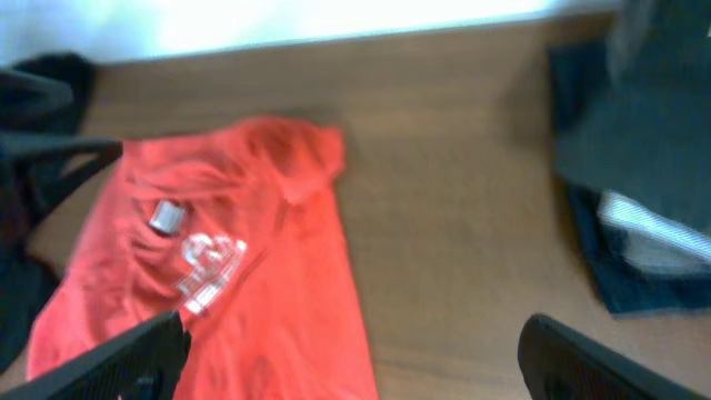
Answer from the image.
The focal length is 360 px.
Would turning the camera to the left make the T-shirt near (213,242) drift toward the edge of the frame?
no
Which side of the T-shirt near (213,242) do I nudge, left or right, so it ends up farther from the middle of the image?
right
